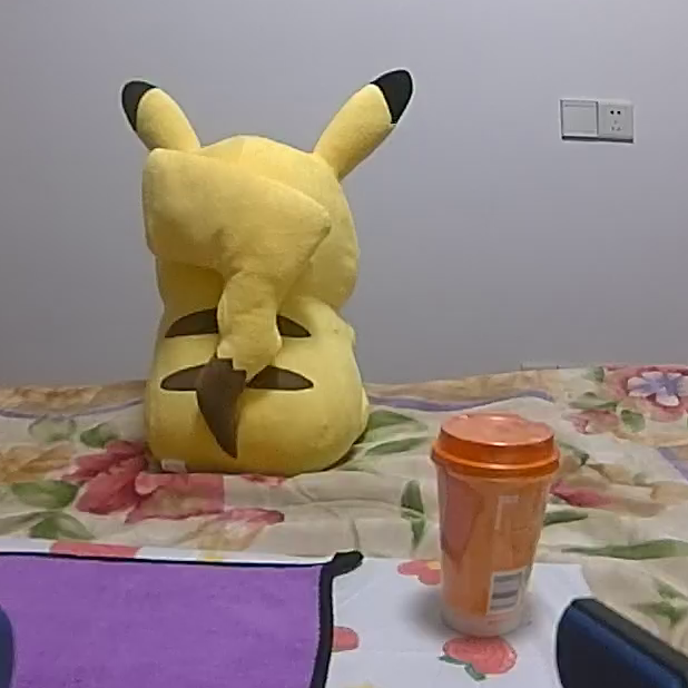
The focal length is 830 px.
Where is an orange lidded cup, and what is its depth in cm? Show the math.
Pixel: (492, 537)
Edge pixels: (439, 525), (542, 525)
Span in the image = 542 − 439 = 103 px
True span ≈ 6.6 cm
Distance from the camera = focal length × true span / span in the image = 830 × 6.6 / 103 = 53.2 cm
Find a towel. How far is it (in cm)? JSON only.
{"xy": [153, 665], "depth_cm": 49.1}
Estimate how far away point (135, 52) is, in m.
1.728
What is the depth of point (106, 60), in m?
1.737
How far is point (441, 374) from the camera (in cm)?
188.0
